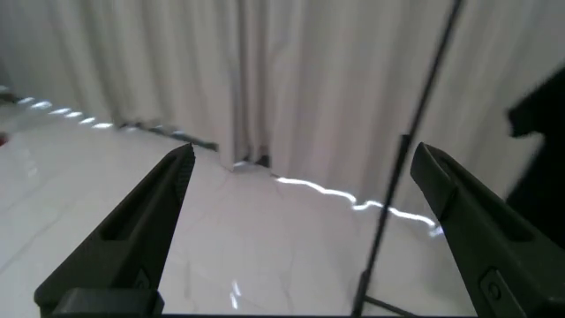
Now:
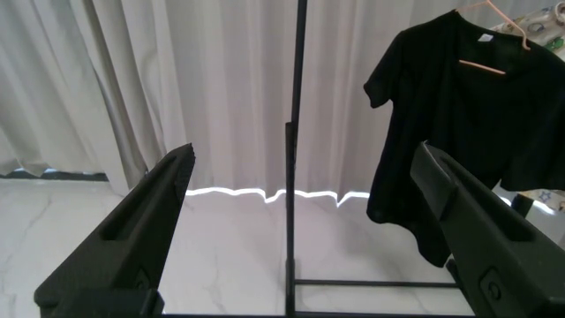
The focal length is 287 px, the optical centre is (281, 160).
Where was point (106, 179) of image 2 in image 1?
[217, 150]
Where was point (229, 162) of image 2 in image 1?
[327, 160]
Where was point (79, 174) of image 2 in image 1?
[198, 140]
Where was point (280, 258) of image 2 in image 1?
[356, 272]
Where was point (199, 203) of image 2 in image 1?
[289, 193]
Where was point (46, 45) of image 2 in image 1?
[200, 28]
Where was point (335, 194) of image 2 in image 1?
[430, 222]
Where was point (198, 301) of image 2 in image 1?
[268, 282]
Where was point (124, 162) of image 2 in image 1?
[235, 138]
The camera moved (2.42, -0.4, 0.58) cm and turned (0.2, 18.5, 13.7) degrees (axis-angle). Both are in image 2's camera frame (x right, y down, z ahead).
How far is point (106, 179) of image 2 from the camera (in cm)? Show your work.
Match in image 1: (217, 150)
Lens distortion: small
Without the rotation = (217, 150) rotated by (-0.2, -18.5, -13.7) degrees = (109, 179)
Shift in x = 109 - 106 = 3 px, too small to triangulate
Depth by eye ≈ 179.6 cm
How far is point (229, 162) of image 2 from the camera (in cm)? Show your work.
Match in image 1: (327, 160)
Lens distortion: small
Without the rotation = (327, 160) rotated by (-0.2, -18.5, -13.7) degrees = (233, 161)
Shift in x = 233 - 229 = 4 px, too small to triangulate
Depth by eye ≈ 165.4 cm
